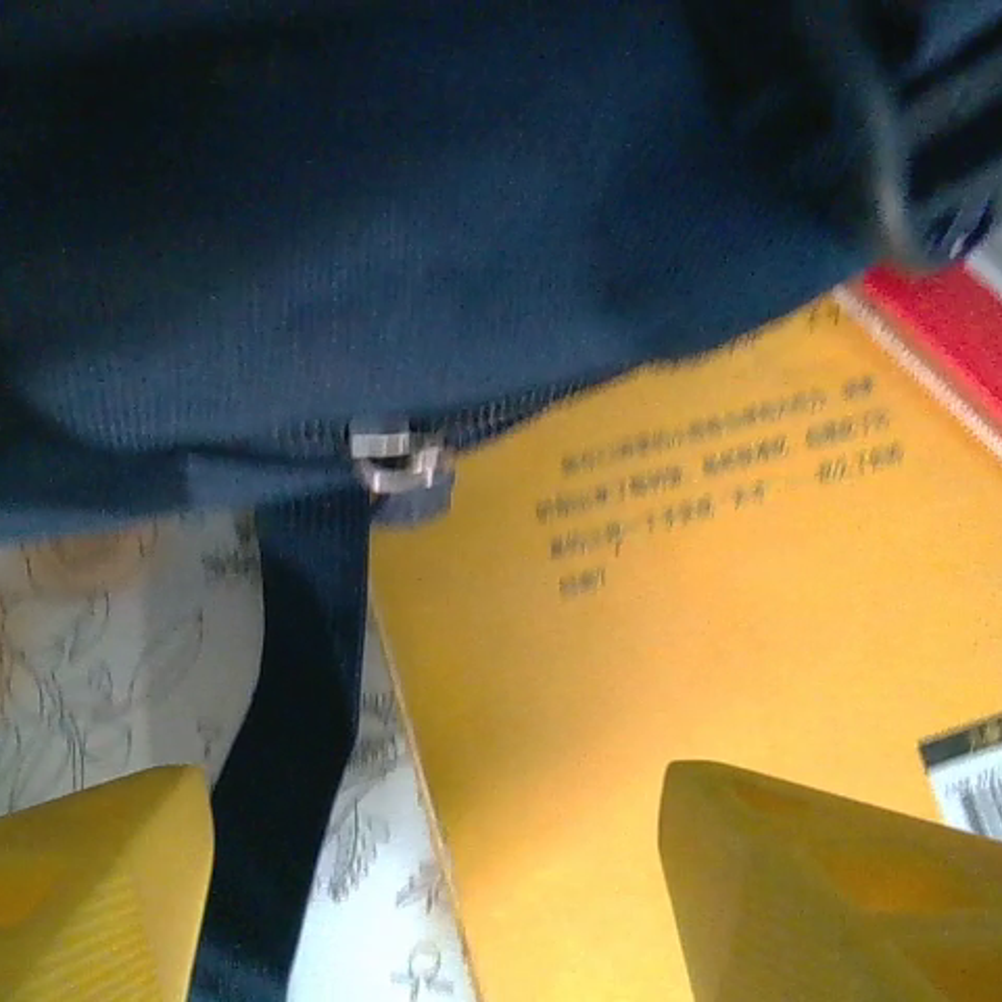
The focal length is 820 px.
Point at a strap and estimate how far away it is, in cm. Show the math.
Pixel: (293, 687)
Edge pixels: (237, 739), (348, 757)
Span in pixels = √((348 − 237)² + (757 − 739)²) = 112 px
Physical span ≈ 2.1 cm
Depth = focal length × physical span / span in pixels = 820 × 2.1 / 112 = 15.4 cm
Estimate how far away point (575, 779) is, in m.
0.14
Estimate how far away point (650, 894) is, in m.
0.14
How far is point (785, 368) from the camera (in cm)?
15.6
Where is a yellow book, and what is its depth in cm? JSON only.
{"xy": [685, 606], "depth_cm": 14.7}
